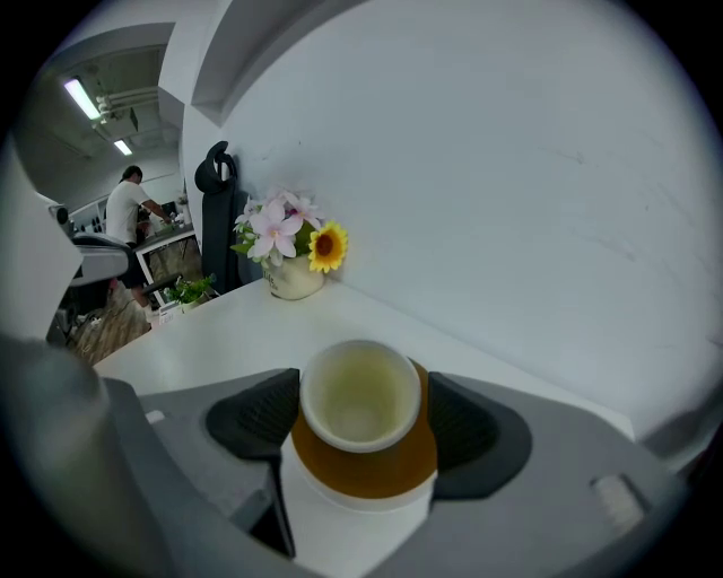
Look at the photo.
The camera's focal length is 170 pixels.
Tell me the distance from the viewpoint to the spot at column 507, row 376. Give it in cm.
Approximately 17.4 centimetres
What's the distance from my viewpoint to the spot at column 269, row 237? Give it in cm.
Approximately 19.6 centimetres
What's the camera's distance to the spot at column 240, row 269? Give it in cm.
Approximately 69.5 centimetres
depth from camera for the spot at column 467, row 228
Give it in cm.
Approximately 17.9 centimetres
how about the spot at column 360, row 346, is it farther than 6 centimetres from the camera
Yes
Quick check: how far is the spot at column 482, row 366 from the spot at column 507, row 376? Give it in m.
Approximately 0.039 metres
